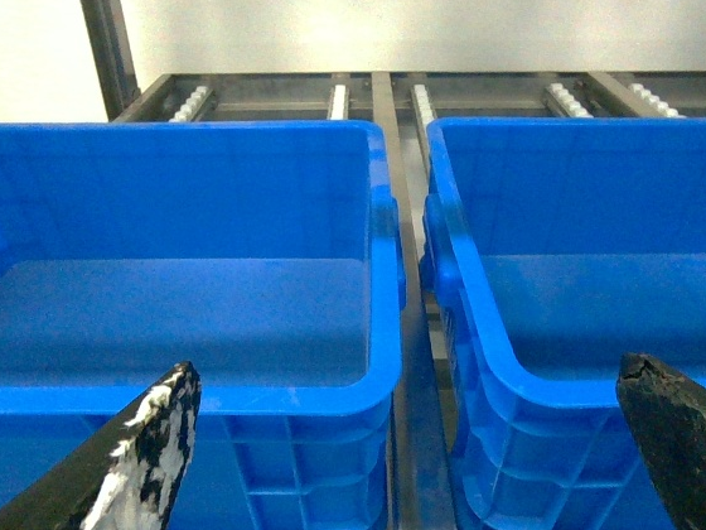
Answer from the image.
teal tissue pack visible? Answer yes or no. no
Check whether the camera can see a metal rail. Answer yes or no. yes
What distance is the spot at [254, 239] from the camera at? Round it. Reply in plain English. About 54 cm from the camera.
